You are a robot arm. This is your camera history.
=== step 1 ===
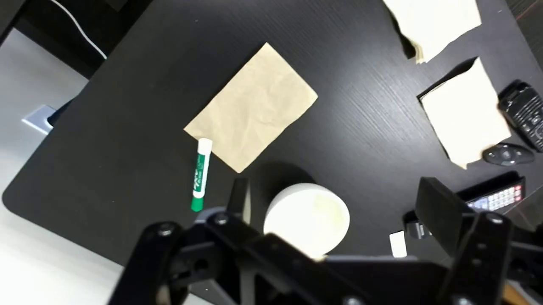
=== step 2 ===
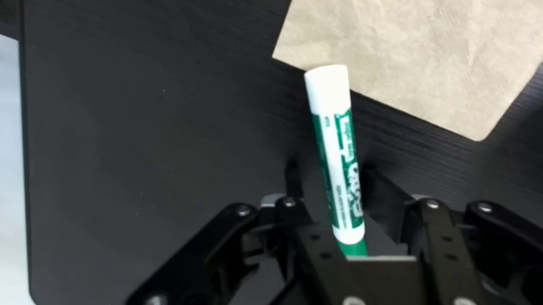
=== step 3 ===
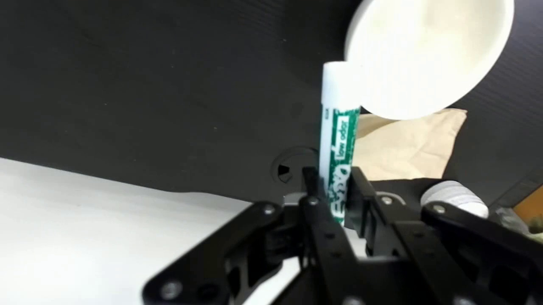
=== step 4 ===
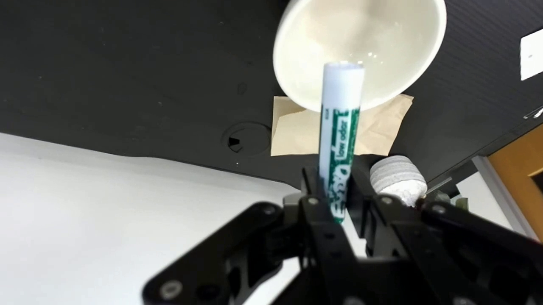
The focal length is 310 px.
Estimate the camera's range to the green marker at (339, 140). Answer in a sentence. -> The camera's distance to the green marker at (339, 140) comes out to 140 mm.
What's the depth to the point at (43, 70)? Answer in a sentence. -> The point at (43, 70) sits 297 mm from the camera.
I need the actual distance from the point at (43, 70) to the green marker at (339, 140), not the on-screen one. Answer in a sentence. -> The segment joining the point at (43, 70) and the green marker at (339, 140) has a length of 304 mm.
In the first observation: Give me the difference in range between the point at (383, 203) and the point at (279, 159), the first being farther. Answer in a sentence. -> The offset in depth of the point at (383, 203) relative to the point at (279, 159) is 76 mm.
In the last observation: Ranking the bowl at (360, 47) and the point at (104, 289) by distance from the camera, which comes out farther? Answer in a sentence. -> For the bowl at (360, 47) versus the point at (104, 289), the deeper object is the point at (104, 289).
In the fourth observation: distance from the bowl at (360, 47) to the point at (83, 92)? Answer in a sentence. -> Going straight from the bowl at (360, 47) to the point at (83, 92) covers 286 mm.
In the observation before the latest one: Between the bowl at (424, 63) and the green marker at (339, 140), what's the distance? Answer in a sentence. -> distance from the bowl at (424, 63) to the green marker at (339, 140) is roughly 220 mm
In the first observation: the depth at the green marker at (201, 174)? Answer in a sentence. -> From where the picture was taken, the green marker at (201, 174) is about 448 mm away.
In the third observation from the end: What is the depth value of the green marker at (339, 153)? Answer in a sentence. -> The green marker at (339, 153) has a depth from the camera of 141 mm.
